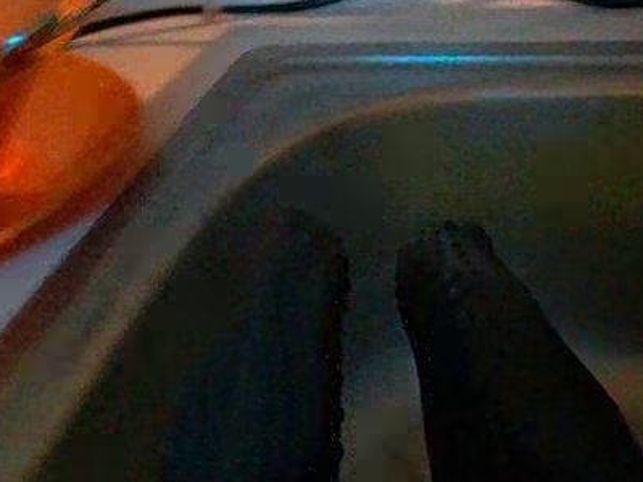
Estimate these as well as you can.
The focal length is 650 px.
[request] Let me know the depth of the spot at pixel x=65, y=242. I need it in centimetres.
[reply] approx. 21.9 cm
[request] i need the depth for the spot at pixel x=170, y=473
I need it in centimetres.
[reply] approx. 6.3 cm
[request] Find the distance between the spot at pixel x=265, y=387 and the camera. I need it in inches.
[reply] approx. 2.6 in
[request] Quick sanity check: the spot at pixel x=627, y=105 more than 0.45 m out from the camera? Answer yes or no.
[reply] no
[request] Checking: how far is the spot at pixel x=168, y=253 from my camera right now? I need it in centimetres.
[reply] approx. 21.1 cm
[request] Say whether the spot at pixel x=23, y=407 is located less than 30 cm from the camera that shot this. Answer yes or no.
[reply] yes
